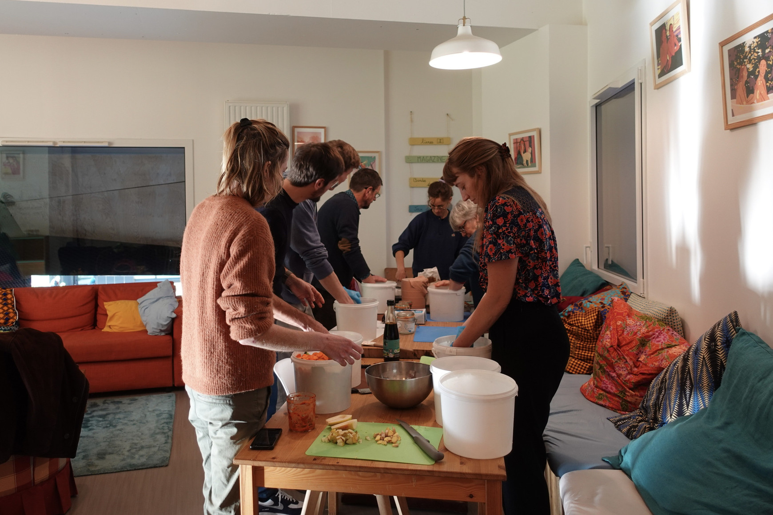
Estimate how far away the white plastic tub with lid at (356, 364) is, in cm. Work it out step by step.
Opposite edges: (336, 330), (358, 385)
True span ≈ 19.3 cm
Span in the image = √((358 - 336)² + (385 - 330)²) = 59 px
Focal length ≈ 570 px
Depth = focal length · true span / span in the image = 570 · 19.3 / 59 = 186.5 cm
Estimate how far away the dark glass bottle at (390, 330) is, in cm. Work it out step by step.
Opposite edges: (391, 300), (391, 361)
True span ≈ 22.0 cm
Span in the image = 361 - 300 = 61 px
Depth = focal length · true span / span in the image = 570 · 22.0 / 61 = 205.6 cm
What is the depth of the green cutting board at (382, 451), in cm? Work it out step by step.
Opposite edges: (317, 436), (438, 446)
True span ≈ 29.4 cm
Span in the image = √((438 - 317)² + (446 - 436)²) = 121 px
Depth = focal length · true span / span in the image = 570 · 29.4 / 121 = 138.5 cm
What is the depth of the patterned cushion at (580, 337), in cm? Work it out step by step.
Opposite edges: (586, 308), (591, 373)
True span ≈ 36.0 cm
Span in the image = √((591 - 586)² + (373 - 308)²) = 65 px
Depth = focal length · true span / span in the image = 570 · 36.0 / 65 = 315.7 cm
